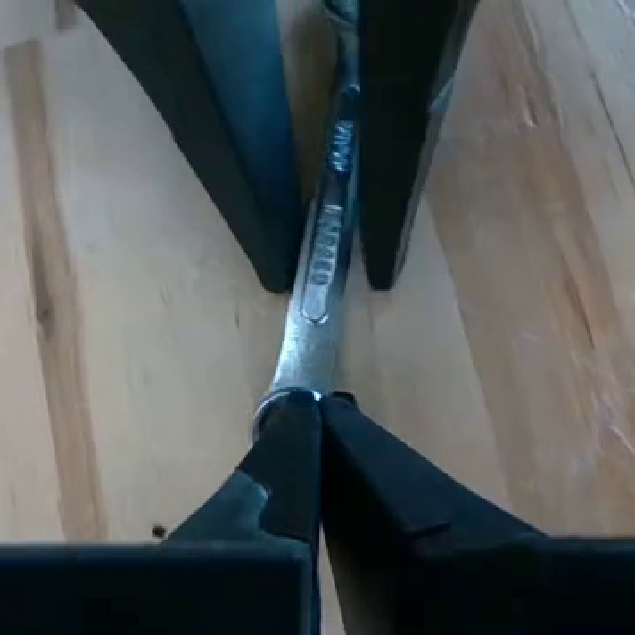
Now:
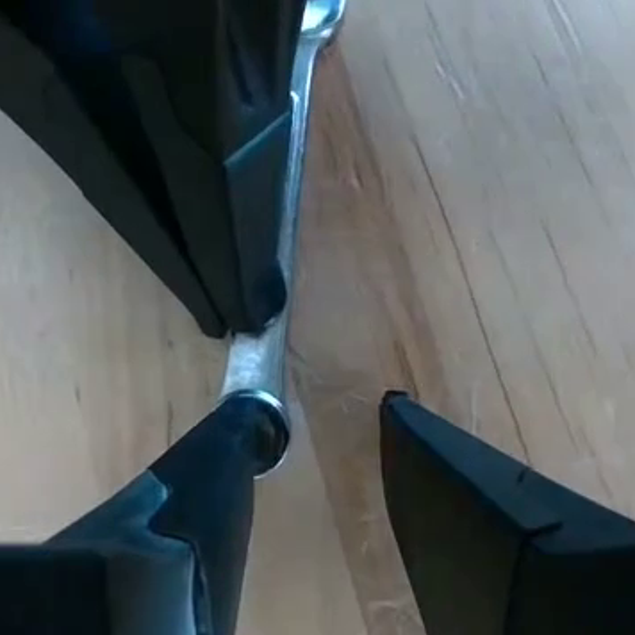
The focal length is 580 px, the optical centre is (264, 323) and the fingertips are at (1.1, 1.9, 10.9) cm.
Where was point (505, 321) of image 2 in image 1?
out of view
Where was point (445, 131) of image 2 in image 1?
[627, 69]
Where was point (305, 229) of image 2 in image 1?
[475, 166]
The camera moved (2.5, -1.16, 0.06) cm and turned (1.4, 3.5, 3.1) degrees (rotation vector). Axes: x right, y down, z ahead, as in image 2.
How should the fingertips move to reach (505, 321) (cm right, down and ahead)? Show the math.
Match in image 1: out of view, so can't triangulate
Depth by eye ≈ 11.0 cm
Right of the camera = (x − centre x) × depth / focal length = (505 − 264) × 11.0 / 580 = 4.6 cm
Down from the camera = (y − centre y) × depth / focal length = (321 − 323) × 11.0 / 580 = 0.0 cm
From the fingertips = (right, down, depth) − fingertips = (4.6, 0.0, 11.0) − (1.1, 1.9, 10.9) = (3.5, -1.9, 0.1) cm
If I closed now, would that point be between the fingertips? maybe
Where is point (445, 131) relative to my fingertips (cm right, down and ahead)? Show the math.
Match in image 1: (627, 69)
Lens distortion: small
With the camera's turn undone = (627, 69) rotated by (-1.4, -3.5, -3.1) degrees = (563, 77)
Parallax in x = 563 − 445 = 118 px
Pixels from centre = 563 − 264 = 299 px
Depth = (focal length × move right − pixels from centre × move ahead) / parallax = (580 × 2.5 − 299 × 0.06) / 118 = (1450 − 17.94) / 118 = 1432.06 / 118 = 12.1 cm
Right of the camera = (x − centre x) × depth / focal length = (445 − 264) × 12.1 / 580 = 3.8 cm
Down from the camera = (y − centre y) × depth / focal length = (131 − 323) × 12.1 / 580 = -4.0 cm
From the fingertips = (right, down, depth) − fingertips = (3.8, -4.0, 12.1) − (1.1, 1.9, 10.9) = (2.7, -5.9, 1.2) cm
If I closed now, would that point be between the fingertips? no
